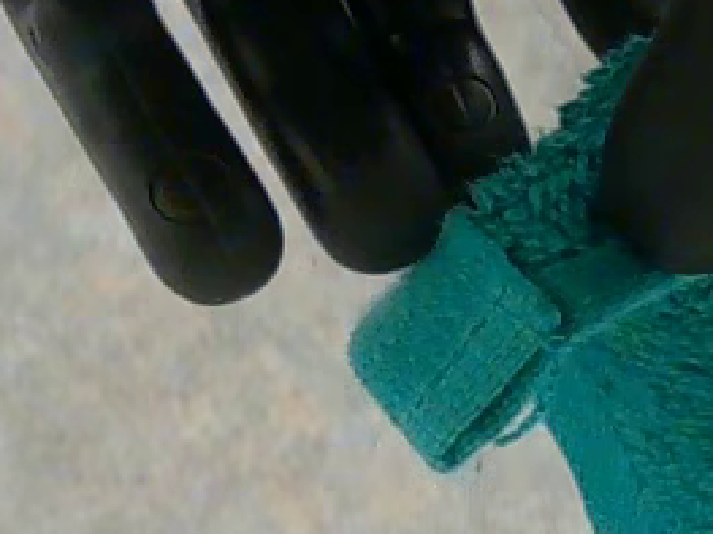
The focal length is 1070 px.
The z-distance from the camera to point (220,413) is 64.2 cm.
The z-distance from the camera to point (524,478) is 64.7 cm.
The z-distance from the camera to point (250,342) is 64.2 cm.
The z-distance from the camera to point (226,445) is 64.2 cm.
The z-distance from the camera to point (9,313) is 63.9 cm.
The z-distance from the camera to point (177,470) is 64.1 cm.
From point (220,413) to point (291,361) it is 5.1 cm.
